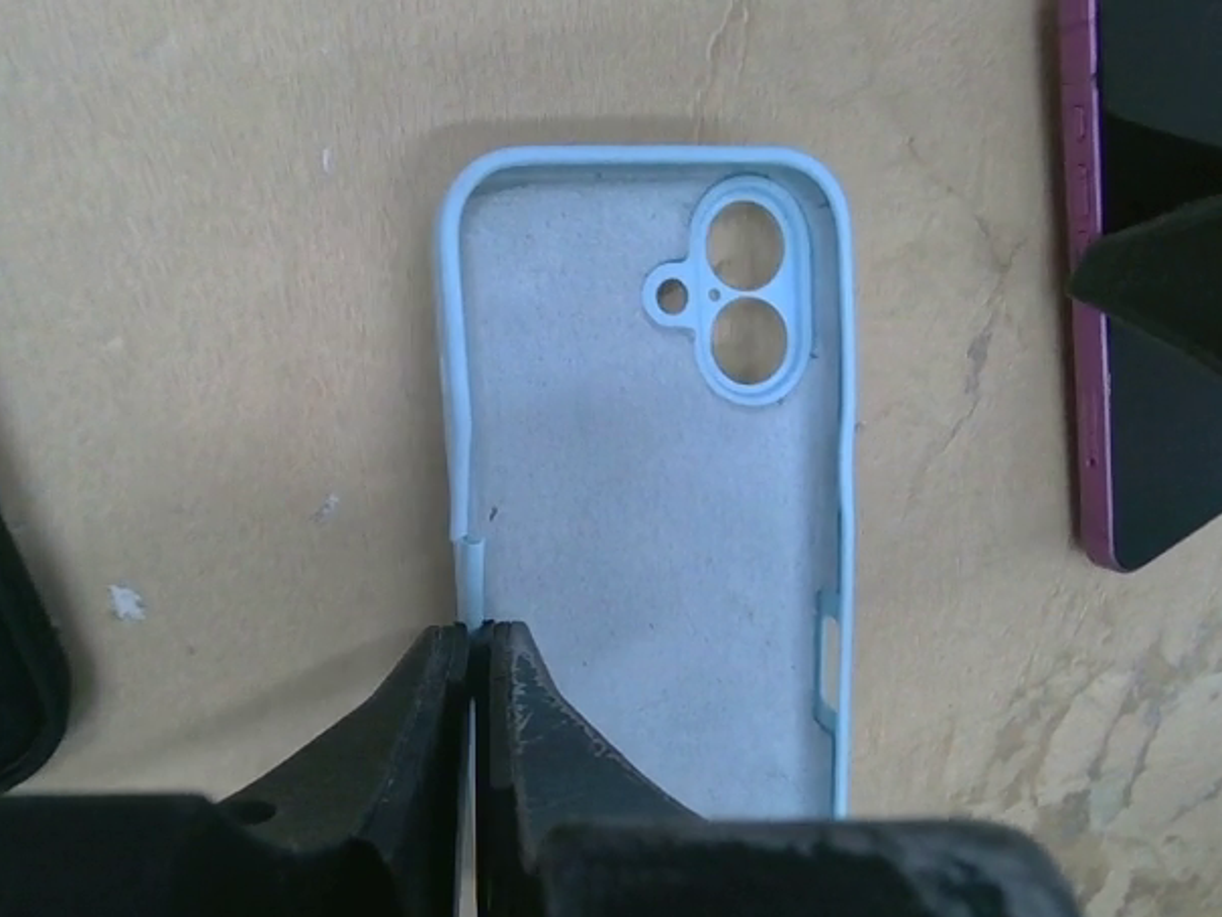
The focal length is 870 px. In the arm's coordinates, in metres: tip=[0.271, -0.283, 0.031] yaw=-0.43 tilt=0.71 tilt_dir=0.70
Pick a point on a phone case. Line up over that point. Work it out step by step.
Phone case: at (646, 527)
Where the gripper would land: (446, 604)
Gap right in the image ≈ 0.040 m
Gap up in the image ≈ 0.013 m
Image right, in the arm's axes = (cos(yaw), sin(yaw)) = (cos(-0.43), sin(-0.43)) = (0.909, -0.417)
Image up, in the arm's axes = (-sin(yaw), cos(yaw)) = (0.417, 0.909)
Move = gap right × image right + gap up × image up = 0.040 × (0.909, -0.417) + 0.013 × (0.417, 0.909) = (0.042, -0.005) m
Goal = tip + move = (0.271, -0.283) + (0.042, -0.005) = (0.313, -0.288) m
Length of the move = √(0.042² + (-0.005)²) = 0.042 m
Lined up before the move (within 0.02 m)? 0.042 ≥ 0.02, so no
